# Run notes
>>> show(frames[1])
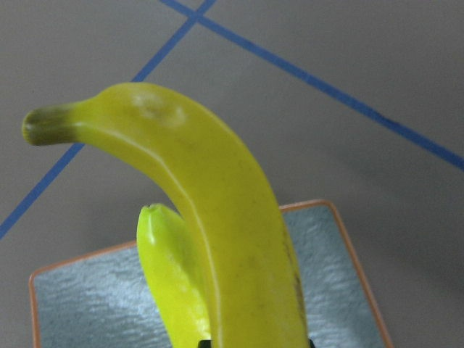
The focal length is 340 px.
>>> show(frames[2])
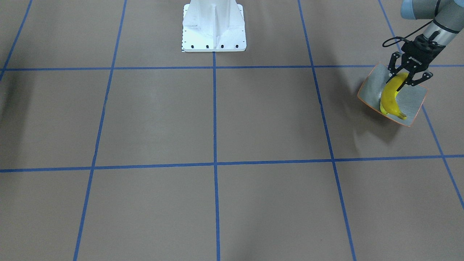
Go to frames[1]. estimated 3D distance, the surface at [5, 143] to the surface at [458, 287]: 0.420 metres.
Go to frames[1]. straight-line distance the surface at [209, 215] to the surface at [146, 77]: 0.266 metres.
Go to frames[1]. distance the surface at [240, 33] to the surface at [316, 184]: 0.174 metres.
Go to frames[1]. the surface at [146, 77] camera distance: 0.337 metres.
